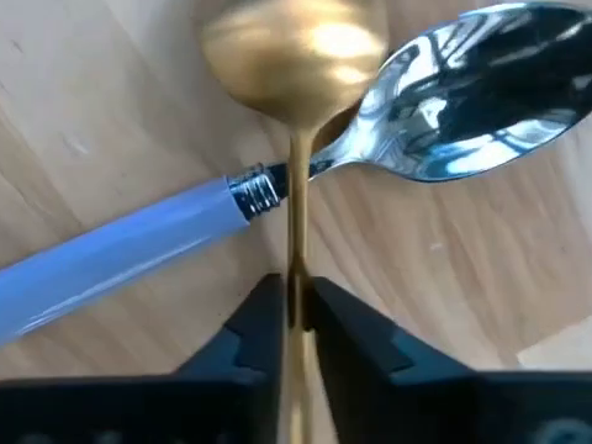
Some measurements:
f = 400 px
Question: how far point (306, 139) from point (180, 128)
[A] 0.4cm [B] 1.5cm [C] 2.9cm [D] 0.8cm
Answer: C

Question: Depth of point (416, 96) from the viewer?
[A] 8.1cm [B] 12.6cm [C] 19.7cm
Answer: A

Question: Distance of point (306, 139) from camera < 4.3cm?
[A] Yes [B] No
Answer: B

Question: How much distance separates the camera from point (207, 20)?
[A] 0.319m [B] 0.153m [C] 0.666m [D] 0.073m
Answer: D

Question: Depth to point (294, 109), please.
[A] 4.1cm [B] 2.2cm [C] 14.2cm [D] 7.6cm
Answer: D

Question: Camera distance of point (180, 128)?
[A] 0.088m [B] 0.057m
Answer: A

